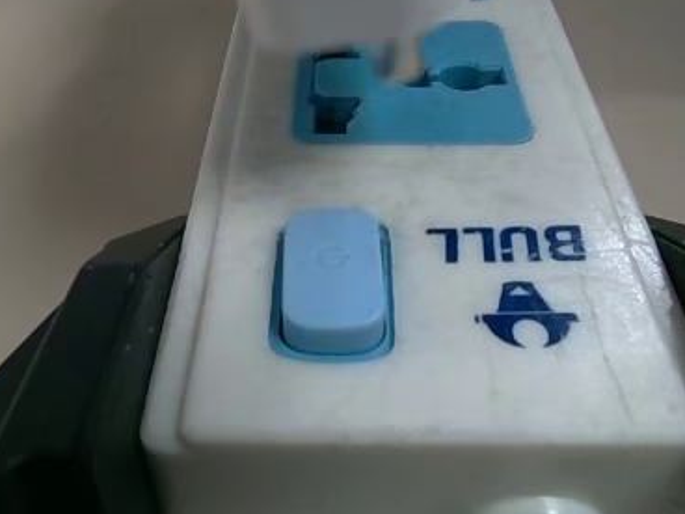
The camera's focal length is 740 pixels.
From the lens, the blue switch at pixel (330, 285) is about 8 cm away.
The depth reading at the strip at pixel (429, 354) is 8 cm.
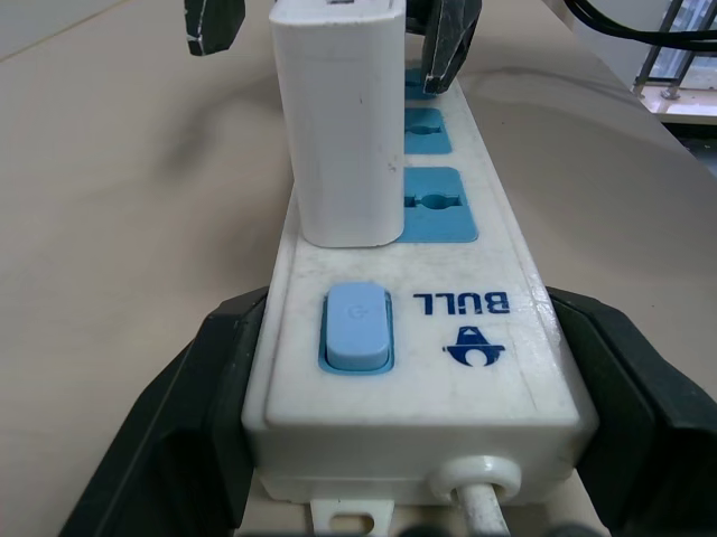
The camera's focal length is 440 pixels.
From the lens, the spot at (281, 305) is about 9 cm away.
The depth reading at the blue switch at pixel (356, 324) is 8 cm.
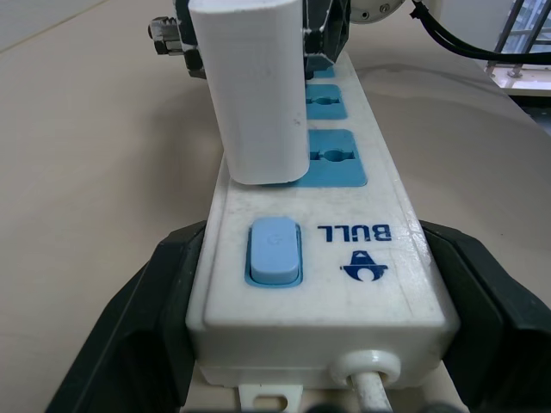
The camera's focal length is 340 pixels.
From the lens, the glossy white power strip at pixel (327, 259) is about 8 cm away.
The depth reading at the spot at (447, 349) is 7 cm.
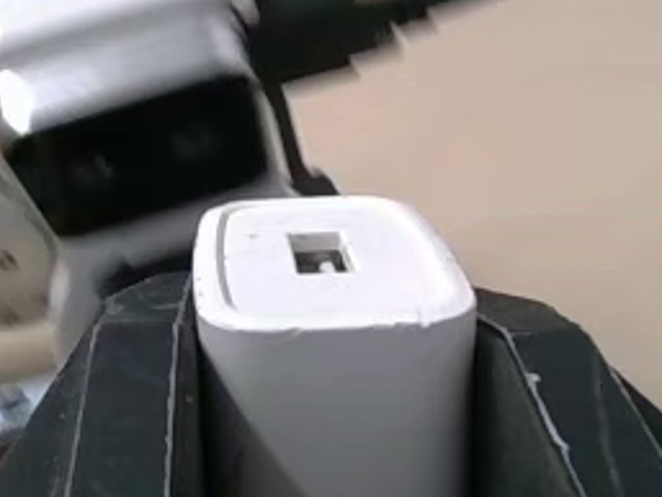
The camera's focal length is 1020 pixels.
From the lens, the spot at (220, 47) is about 15 cm away.
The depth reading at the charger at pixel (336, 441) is 8 cm.
